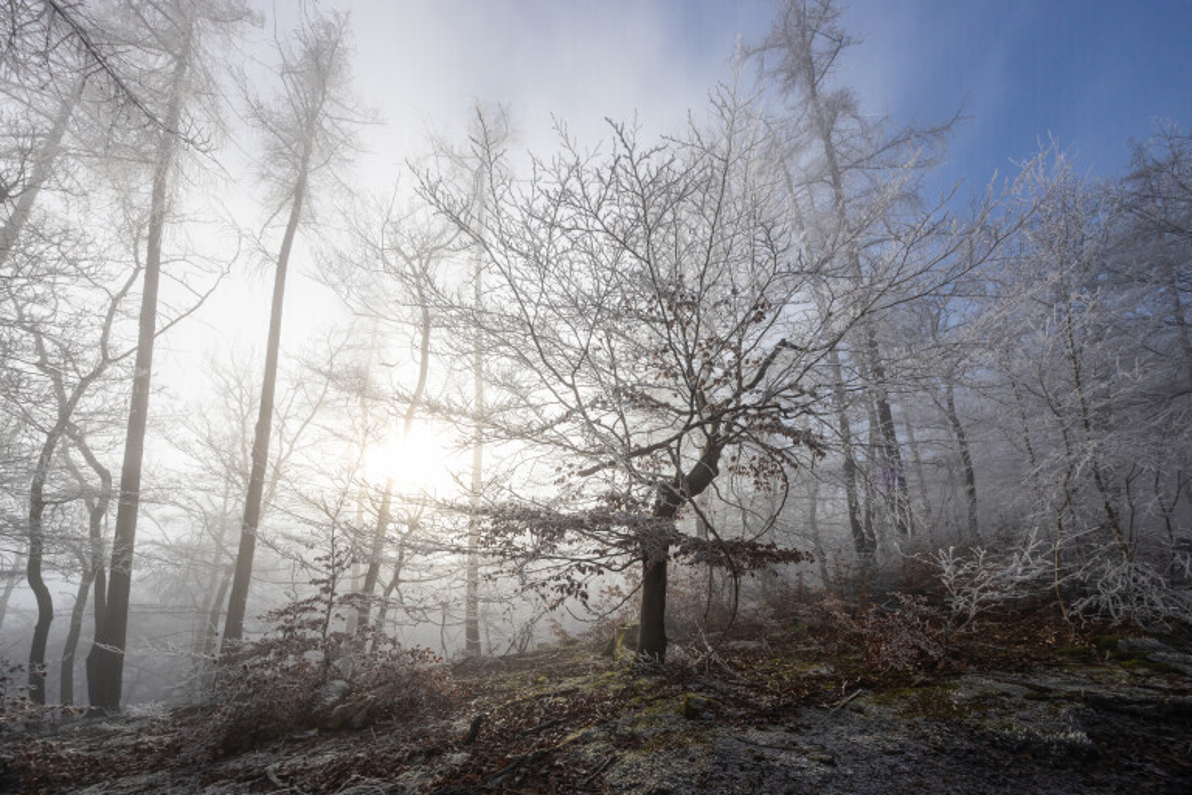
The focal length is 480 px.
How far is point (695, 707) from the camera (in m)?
3.572
